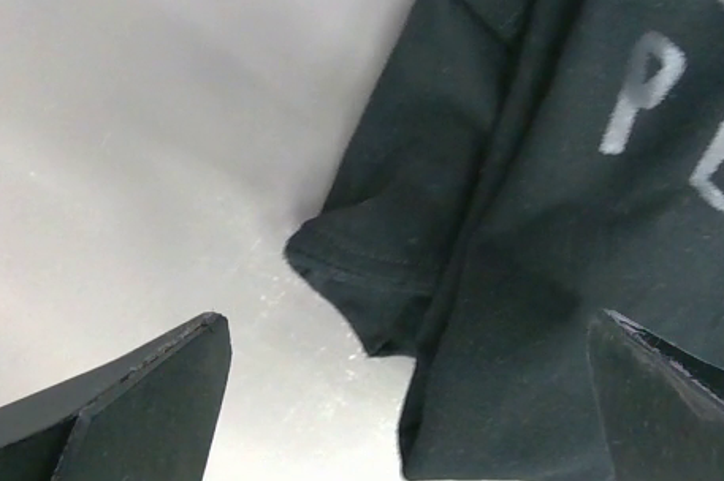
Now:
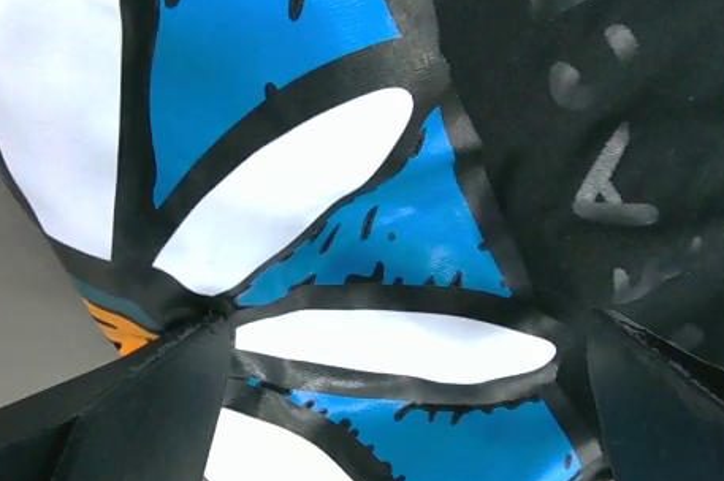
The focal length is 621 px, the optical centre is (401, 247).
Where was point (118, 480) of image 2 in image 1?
on the gripper
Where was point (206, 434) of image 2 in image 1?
on the gripper
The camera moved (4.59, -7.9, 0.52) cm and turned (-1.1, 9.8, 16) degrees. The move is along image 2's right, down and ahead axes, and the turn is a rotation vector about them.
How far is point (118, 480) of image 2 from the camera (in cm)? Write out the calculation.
In image 1: it moves with the camera, so can't triangulate
Estimated depth ≈ 9.4 cm
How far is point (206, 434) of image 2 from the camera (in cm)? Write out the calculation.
In image 1: it moves with the camera, so can't triangulate
Estimated depth ≈ 13.4 cm
